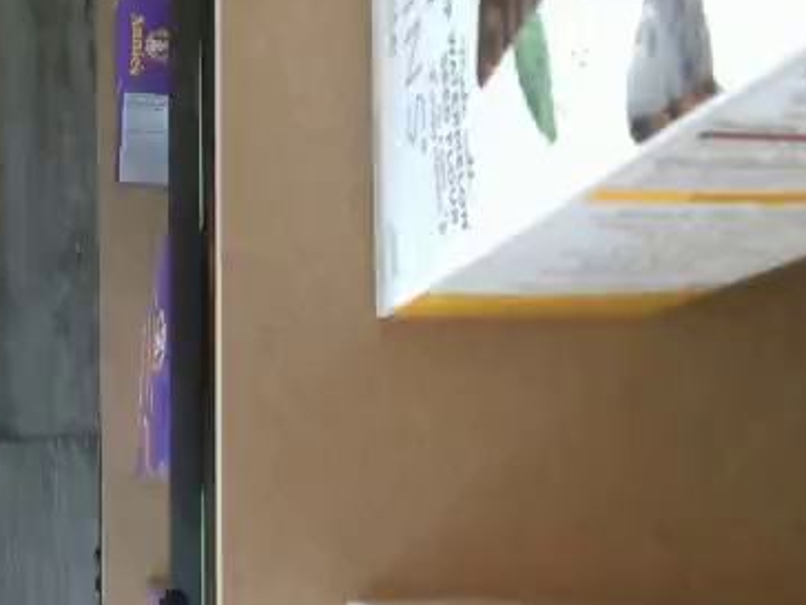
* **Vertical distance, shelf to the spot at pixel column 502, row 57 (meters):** 0.08
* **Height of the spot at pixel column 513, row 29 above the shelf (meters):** 0.08
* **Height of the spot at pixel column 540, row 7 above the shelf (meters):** 0.09
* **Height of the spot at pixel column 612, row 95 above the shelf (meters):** 0.11
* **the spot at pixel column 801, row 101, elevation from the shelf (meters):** 0.13
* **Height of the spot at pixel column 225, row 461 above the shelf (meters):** 0.00
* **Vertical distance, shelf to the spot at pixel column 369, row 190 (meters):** 0.00
